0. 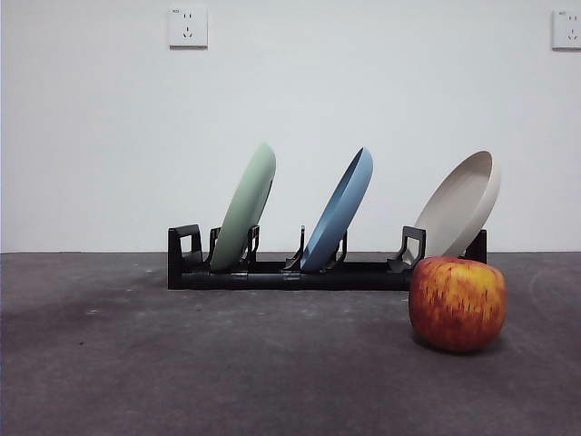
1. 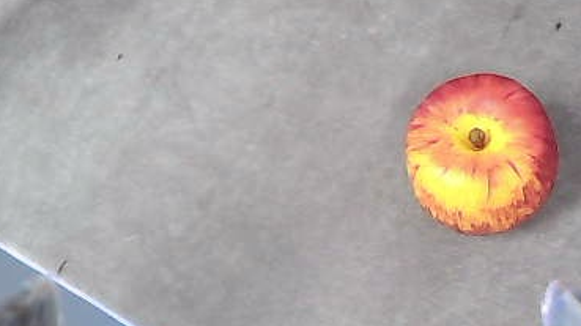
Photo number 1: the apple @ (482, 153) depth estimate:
0.309m
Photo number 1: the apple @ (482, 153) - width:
0.066m
